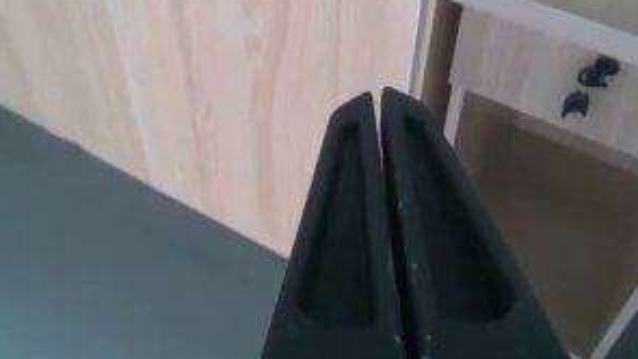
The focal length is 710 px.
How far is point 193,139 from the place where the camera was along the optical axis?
0.93 m

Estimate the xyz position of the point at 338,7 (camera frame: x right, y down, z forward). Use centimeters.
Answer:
(1.9, -16.3, 66.8)

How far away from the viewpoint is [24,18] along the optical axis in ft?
3.06

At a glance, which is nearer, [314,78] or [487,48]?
[487,48]

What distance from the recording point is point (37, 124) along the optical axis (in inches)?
44.07

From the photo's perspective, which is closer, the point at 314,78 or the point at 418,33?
the point at 418,33

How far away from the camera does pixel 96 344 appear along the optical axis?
3.198 feet

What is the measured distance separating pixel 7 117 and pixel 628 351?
104.2cm

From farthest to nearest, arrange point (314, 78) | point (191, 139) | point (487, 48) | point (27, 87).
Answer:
point (27, 87)
point (191, 139)
point (314, 78)
point (487, 48)

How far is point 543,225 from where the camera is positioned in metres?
1.02

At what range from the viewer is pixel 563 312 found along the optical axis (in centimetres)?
94.8

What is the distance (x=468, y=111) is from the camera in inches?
29.08

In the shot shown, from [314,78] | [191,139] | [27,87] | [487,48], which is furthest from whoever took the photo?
[27,87]

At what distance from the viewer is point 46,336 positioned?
3.214 feet

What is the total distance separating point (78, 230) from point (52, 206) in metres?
0.06

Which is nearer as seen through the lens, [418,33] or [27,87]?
[418,33]

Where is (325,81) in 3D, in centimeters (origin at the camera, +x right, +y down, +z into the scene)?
(0.7, -10.4, 74.3)

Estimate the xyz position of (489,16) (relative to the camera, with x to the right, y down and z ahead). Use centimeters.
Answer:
(14.7, -14.1, 61.0)

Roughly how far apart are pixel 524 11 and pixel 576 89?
0.09 m

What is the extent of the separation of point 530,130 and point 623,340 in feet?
1.09

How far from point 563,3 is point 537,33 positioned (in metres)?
0.04

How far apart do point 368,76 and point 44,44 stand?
1.624 feet

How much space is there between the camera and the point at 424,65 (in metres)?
0.68
